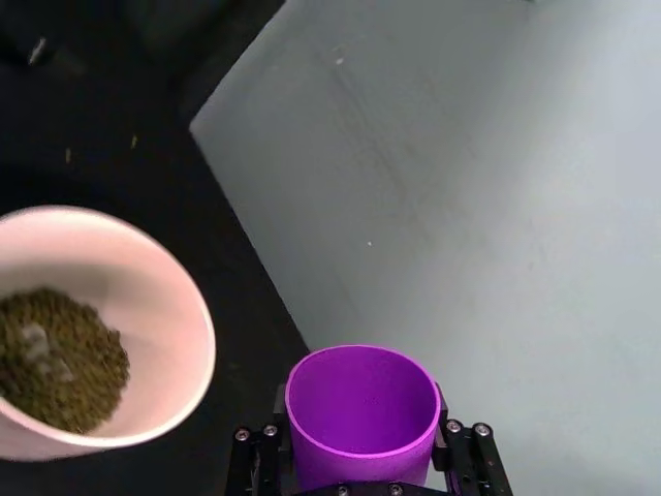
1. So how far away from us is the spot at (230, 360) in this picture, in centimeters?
38.0 cm
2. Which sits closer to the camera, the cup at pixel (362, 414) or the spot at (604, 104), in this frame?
the cup at pixel (362, 414)
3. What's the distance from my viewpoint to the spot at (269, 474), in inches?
4.8 in
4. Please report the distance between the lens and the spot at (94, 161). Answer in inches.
14.8 in
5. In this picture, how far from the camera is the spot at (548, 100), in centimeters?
63.8 cm
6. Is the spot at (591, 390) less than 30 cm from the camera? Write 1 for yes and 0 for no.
0
